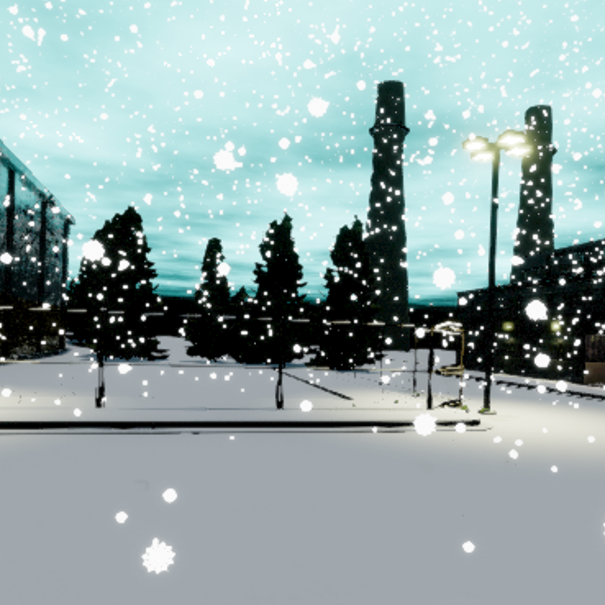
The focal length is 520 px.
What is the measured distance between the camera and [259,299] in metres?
48.0

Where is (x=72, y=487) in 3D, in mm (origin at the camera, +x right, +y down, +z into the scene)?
(-3846, 3152, 8685)

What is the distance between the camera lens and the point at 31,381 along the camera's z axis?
995 inches

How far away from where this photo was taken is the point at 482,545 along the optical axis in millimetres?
6671

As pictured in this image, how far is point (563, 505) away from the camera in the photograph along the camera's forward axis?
27.8 feet

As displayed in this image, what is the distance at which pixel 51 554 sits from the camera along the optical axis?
600cm

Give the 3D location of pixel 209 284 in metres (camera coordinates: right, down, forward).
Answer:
(-8.55, -1.40, 48.81)

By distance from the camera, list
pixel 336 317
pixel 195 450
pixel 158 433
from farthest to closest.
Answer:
pixel 336 317, pixel 158 433, pixel 195 450

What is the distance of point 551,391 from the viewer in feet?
98.5

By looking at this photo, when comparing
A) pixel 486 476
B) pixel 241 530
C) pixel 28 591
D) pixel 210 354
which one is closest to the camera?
pixel 28 591

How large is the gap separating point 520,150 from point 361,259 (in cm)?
2496

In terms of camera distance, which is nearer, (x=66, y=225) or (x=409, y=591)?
(x=409, y=591)

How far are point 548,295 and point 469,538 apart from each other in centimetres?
3790

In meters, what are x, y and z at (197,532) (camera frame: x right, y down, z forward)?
(-1.40, 3.10, 6.84)

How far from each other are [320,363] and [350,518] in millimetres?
37536

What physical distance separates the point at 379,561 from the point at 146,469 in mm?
5559

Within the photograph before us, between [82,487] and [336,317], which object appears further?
[336,317]

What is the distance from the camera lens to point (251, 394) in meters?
22.8

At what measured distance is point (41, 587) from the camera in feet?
17.1

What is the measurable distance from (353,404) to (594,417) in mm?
9557

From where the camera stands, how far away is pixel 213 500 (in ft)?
26.8

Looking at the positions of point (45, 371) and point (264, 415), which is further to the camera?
point (45, 371)

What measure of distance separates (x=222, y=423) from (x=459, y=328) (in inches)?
430
